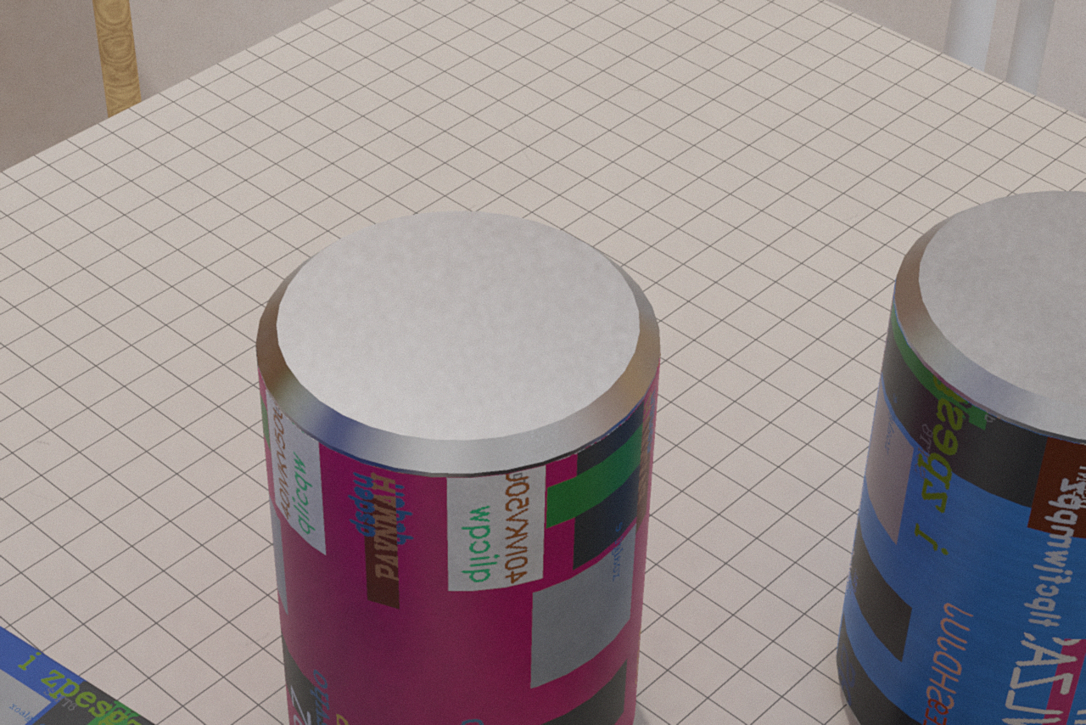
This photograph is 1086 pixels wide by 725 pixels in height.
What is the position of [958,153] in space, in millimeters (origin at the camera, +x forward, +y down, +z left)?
(625, -61, -122)

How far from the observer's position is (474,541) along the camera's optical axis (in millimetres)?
373

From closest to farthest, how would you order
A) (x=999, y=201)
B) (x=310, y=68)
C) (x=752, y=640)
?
(x=999, y=201) → (x=752, y=640) → (x=310, y=68)

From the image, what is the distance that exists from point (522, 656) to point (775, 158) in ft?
0.863

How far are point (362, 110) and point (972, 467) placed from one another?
297 mm

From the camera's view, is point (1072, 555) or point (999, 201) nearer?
point (1072, 555)

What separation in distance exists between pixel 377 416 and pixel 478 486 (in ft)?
0.070

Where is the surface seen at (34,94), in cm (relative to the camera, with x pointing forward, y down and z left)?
(186.2, -23.4, 44.5)

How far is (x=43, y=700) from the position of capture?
33.8 centimetres

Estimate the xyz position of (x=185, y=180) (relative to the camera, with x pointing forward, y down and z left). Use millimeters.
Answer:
(607, -52, 102)

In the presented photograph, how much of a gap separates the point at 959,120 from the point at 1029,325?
260 mm

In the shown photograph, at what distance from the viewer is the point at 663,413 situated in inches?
21.05

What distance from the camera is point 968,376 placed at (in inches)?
15.00

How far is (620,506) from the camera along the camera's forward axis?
1.274ft

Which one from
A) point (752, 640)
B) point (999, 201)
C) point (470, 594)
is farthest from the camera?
point (752, 640)

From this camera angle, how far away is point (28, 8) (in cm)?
197.1

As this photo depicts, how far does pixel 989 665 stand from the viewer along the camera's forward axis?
0.413 metres

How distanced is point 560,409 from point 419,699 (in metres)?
0.069

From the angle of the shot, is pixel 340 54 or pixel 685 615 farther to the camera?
pixel 340 54

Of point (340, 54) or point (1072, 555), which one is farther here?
point (340, 54)

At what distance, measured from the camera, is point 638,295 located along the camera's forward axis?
1.300ft

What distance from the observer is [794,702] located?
0.463m

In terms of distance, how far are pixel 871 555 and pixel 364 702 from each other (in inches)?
4.16
